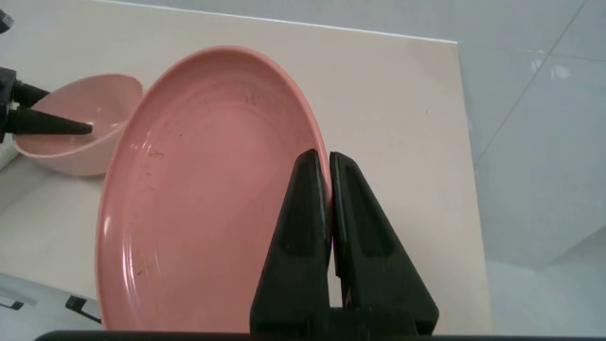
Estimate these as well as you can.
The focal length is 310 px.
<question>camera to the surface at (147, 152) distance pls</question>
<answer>Approx. 187mm.</answer>
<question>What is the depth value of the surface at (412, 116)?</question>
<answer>Approx. 485mm.</answer>
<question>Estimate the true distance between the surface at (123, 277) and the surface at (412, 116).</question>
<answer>Approx. 438mm.</answer>
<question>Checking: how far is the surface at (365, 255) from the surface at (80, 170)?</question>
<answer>Approx. 367mm.</answer>
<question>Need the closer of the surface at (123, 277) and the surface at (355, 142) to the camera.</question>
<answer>The surface at (123, 277).</answer>
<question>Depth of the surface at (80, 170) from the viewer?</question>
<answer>Approx. 337mm.</answer>
